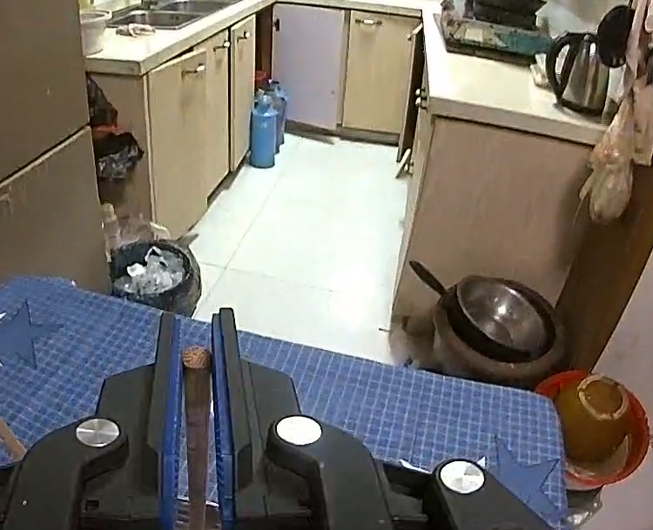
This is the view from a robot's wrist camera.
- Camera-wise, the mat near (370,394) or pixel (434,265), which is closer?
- The mat near (370,394) is in front.
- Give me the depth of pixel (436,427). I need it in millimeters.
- Approximately 580 mm.
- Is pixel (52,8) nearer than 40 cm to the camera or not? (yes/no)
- no
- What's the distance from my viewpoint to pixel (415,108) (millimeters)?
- About 2530 mm.
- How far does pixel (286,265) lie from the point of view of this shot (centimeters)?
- Maybe 199.3 cm.
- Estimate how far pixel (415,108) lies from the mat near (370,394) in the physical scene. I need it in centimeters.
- Approximately 215.3 cm.
